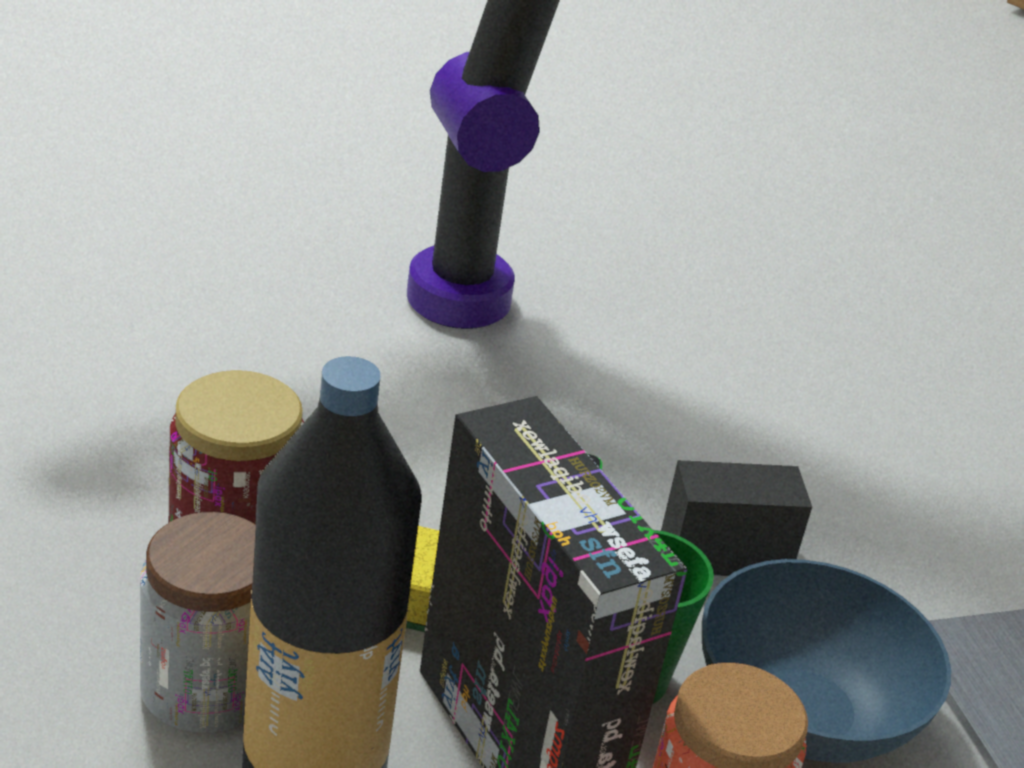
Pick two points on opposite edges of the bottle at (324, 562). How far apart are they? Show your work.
Real size ≈ 8.5 cm
Opposite edges: (254, 559), (412, 568)
Size in the image = √((412 - 254)² + (568 - 559)²) = 158 px
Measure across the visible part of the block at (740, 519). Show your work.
Real size ≈ 10.5 cm
Opposite edges: (664, 516), (807, 523)
Size in the image = √((807 - 664)² + (523 - 516)²) = 143 px
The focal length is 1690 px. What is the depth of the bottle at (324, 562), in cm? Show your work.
Distance from the camera = focal length × real size / size in the image = 1690 × 8.5 / 158 = 90.9 cm
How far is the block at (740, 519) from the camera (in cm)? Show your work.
Distance from the camera = focal length × real size / size in the image = 1690 × 10.5 / 143 = 124.1 cm
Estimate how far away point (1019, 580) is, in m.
1.286
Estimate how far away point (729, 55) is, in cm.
200.2
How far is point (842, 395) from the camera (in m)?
1.456
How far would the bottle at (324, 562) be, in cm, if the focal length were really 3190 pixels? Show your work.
Distance from the camera = focal length × real size / size in the image = 3190 × 8.5 / 158 = 171.6 cm
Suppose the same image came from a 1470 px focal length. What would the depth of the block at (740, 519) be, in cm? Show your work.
Distance from the camera = focal length × real size / size in the image = 1470 × 10.5 / 143 = 107.9 cm
